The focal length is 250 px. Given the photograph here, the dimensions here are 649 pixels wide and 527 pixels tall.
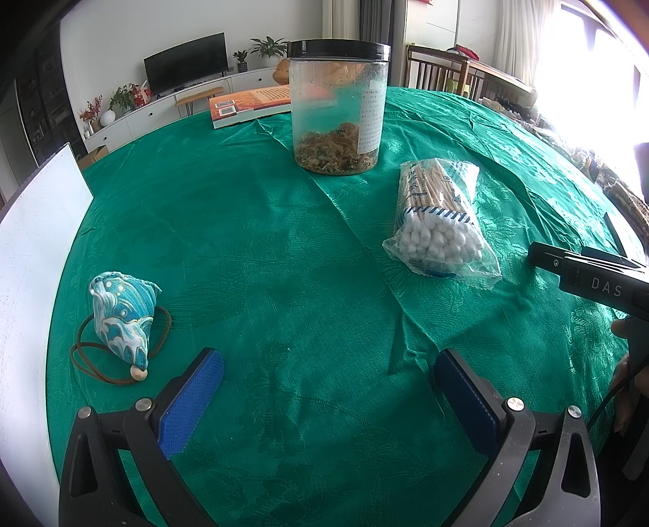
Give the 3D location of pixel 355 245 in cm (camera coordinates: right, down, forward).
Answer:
(1.8, -2.1, 15.7)

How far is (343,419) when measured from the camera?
9.7 cm

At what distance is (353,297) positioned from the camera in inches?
5.27

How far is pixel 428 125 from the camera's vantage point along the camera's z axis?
0.296m

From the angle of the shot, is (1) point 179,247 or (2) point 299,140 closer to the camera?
(1) point 179,247

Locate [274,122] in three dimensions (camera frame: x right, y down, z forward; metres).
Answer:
(-0.075, -0.224, 0.302)

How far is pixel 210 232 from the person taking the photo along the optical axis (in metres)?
0.166

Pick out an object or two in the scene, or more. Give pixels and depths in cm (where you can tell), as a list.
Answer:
- green cloth (264, 243): 15.9 cm
- little blue pouch (122, 312): 9.4 cm
- clear jar (339, 108)
- brown cord (87, 363)

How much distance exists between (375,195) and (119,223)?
24.8cm

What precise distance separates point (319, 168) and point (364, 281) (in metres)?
0.123

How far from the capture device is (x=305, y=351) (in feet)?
0.382

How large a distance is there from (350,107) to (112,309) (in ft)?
0.676

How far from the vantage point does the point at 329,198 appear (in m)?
0.186

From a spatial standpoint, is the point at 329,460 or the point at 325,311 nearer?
the point at 329,460

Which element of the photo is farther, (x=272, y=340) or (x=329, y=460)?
(x=272, y=340)

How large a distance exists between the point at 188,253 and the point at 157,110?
109.90 inches

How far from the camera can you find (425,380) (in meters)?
0.106

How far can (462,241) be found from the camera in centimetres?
12.5
